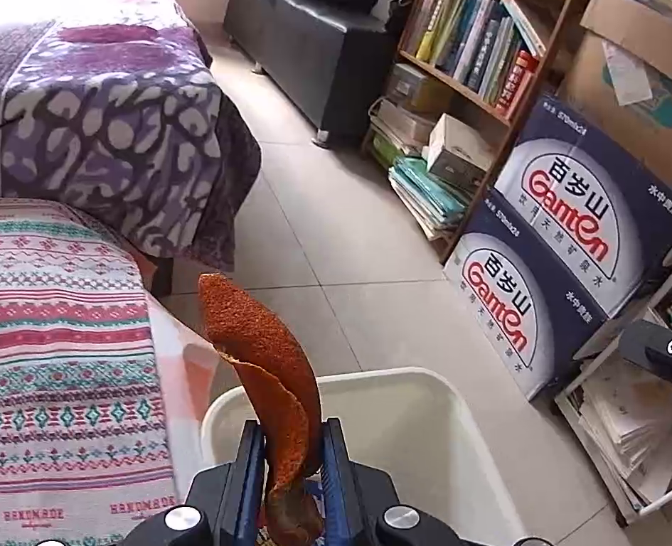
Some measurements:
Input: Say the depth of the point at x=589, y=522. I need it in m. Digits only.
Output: 0.586
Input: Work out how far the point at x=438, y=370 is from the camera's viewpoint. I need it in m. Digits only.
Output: 0.749
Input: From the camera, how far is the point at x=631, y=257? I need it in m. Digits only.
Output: 0.583
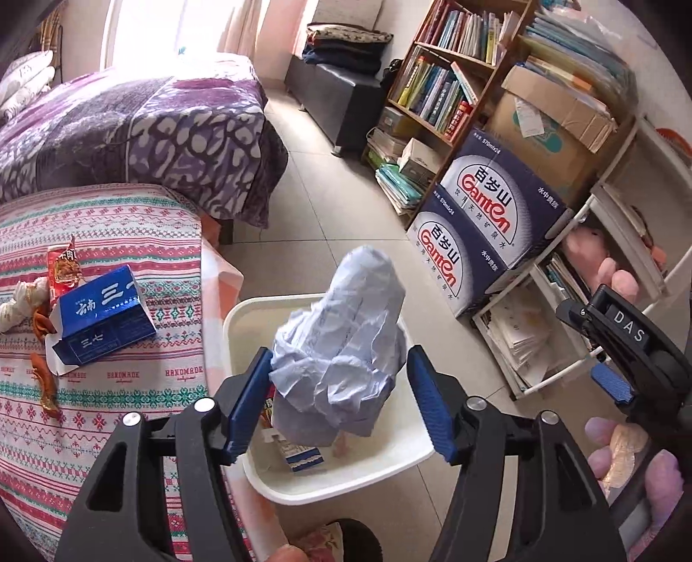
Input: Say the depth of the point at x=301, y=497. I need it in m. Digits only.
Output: 0.179
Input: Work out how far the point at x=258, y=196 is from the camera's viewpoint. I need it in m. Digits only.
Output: 0.505
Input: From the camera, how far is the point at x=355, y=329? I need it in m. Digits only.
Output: 0.104
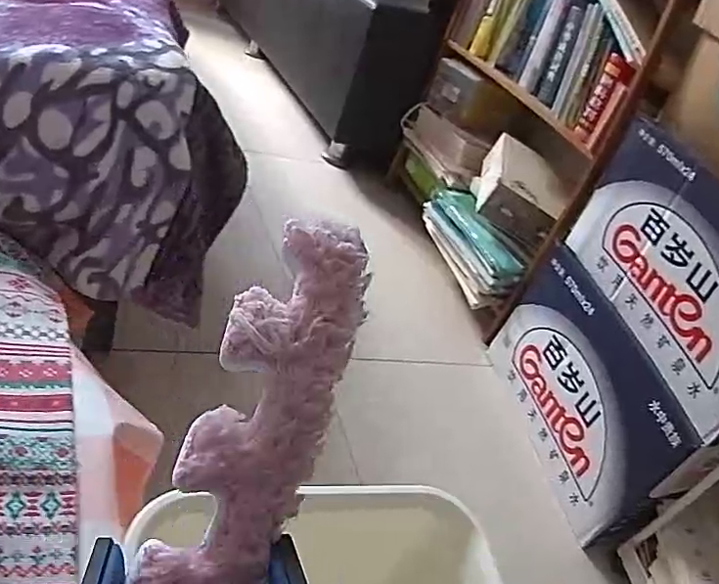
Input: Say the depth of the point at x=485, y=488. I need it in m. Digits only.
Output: 0.755
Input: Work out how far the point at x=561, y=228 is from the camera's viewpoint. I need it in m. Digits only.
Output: 0.871
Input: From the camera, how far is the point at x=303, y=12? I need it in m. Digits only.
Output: 1.363
